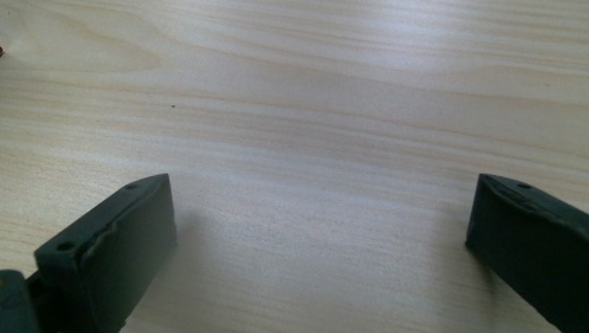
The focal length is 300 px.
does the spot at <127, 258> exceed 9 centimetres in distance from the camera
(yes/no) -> No
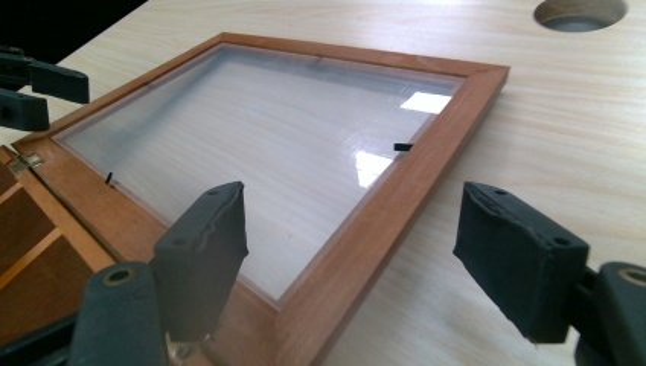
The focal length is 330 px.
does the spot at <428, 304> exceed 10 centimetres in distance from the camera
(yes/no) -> Yes
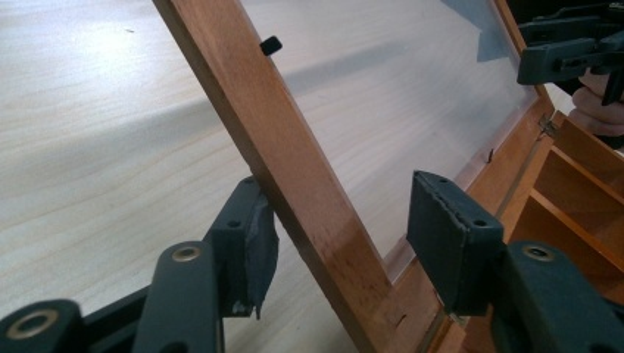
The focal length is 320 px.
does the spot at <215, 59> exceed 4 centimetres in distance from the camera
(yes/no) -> Yes
